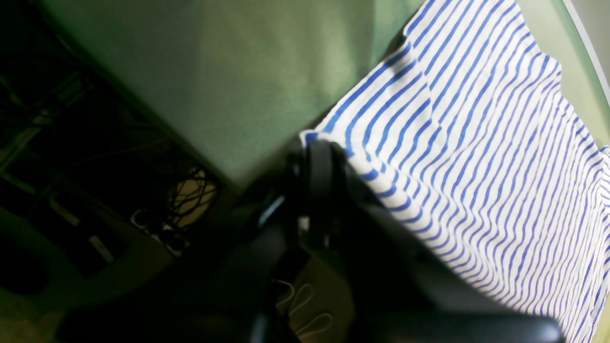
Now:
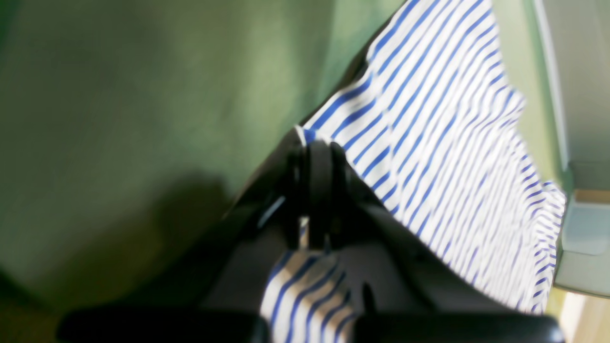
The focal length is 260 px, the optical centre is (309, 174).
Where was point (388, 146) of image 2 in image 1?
[428, 100]
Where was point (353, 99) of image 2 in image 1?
[395, 63]
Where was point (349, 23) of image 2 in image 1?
[387, 14]
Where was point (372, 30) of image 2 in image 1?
[405, 19]
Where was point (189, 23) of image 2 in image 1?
[289, 24]
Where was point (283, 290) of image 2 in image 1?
hidden
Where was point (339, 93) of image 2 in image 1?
[383, 62]
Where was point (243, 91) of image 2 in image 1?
[321, 62]
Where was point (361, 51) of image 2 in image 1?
[398, 32]
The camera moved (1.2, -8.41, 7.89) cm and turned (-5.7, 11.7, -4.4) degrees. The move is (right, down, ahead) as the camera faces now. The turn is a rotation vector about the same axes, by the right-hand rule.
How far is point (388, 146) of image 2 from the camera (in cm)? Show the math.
In image 1: (428, 100)
Lens distortion: small
Without the rotation = (428, 100) rotated by (5.7, -11.7, 4.4) degrees = (377, 85)
Parallax in y = 85 - 146 = -61 px
Pixels from centre = 85 - 174 = -89 px
Depth = (focal length · move down - pixels from centre · move ahead) / parallax = (260 · (-8.41) - (-89) · 7.89) / (-61) = (-2186.6 - (-702.21)) / (-61) = -1484.39 / (-61) = 24.3 cm
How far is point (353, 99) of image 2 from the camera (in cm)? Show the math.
In image 1: (395, 63)
Lens distortion: small
Without the rotation = (395, 63) rotated by (5.7, -11.7, 4.4) degrees = (351, 42)
Parallax in y = 42 - 99 = -57 px
Pixels from centre = 42 - 174 = -132 px
Depth = (focal length · move down - pixels from centre · move ahead) / parallax = (260 · (-8.41) - (-132) · 7.89) / (-57) = (-2186.6 - (-1041.48)) / (-57) = -1145.12 / (-57) = 20.1 cm
